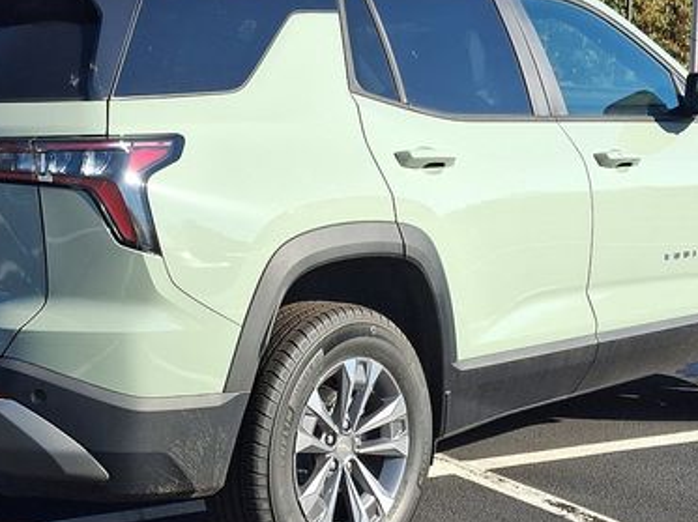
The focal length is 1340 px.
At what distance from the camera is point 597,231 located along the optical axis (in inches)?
190

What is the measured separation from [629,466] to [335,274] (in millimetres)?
1865

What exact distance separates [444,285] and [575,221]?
2.43ft

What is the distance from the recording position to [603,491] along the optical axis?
5.03m

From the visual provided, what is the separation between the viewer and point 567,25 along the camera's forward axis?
16.8 ft

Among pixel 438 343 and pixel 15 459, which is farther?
pixel 438 343

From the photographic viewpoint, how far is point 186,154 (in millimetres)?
3509

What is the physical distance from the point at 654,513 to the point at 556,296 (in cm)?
85

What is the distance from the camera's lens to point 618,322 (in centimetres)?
500

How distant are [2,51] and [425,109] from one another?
54.5 inches

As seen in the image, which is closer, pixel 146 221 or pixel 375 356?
pixel 146 221

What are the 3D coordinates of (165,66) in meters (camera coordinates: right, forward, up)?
(-0.50, 3.61, 0.53)

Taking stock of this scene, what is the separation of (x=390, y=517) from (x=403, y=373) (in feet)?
1.46

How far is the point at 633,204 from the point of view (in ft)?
16.4

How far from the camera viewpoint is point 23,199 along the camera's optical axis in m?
3.39

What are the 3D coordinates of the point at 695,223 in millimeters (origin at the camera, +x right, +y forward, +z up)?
(1351, 5298, 148)

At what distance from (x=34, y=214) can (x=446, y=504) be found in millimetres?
2110

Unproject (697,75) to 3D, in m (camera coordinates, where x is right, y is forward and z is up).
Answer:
(1.38, 5.34, 0.73)

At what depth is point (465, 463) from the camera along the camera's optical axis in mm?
5360

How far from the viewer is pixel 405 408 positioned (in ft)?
13.6

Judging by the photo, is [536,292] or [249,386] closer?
[249,386]

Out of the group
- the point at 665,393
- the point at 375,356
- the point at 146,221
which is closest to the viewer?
the point at 146,221

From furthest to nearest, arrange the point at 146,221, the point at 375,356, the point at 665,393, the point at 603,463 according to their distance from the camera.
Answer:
the point at 665,393 > the point at 603,463 > the point at 375,356 > the point at 146,221
